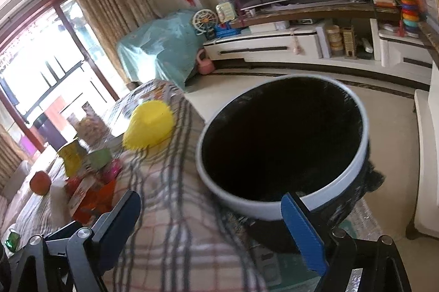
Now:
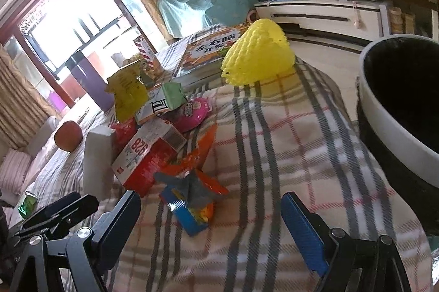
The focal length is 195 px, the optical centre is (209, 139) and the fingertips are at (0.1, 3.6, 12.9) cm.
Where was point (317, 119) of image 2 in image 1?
[160, 174]
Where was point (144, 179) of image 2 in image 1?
[86, 213]
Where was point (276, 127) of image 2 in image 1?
[145, 179]
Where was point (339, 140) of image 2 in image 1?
[167, 186]
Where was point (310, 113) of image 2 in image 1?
[159, 170]
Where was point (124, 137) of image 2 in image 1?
[74, 186]
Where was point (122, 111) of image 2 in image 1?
[69, 171]
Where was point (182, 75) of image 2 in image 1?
[111, 138]
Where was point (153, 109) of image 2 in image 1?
[86, 170]
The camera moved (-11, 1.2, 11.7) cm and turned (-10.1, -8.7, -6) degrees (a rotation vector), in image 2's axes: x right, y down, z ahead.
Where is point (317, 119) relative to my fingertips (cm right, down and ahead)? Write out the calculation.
Match in image 1: (160, 174)
Lens distortion: too large to triangulate
Depth by eye ≈ 13.3 cm
Right of the camera ≈ 8.4 cm
Down from the camera ≈ -1.6 cm
Offset = (right, down, depth) - fingertips = (8.4, -1.6, 13.3) - (0.1, 3.6, 12.9) = (8.3, -5.2, 0.4) cm
Between the fingers? no
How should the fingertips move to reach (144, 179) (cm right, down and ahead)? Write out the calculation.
Match in image 1: (86, 213)
Lens distortion: too large to triangulate
Depth by eye ≈ 19.4 cm
Right of the camera ≈ -6.9 cm
Down from the camera ≈ 4.2 cm
Offset = (right, down, depth) - fingertips = (-6.9, 4.2, 19.4) - (0.1, 3.6, 12.9) = (-7.0, 0.6, 6.5) cm
Between the fingers? no
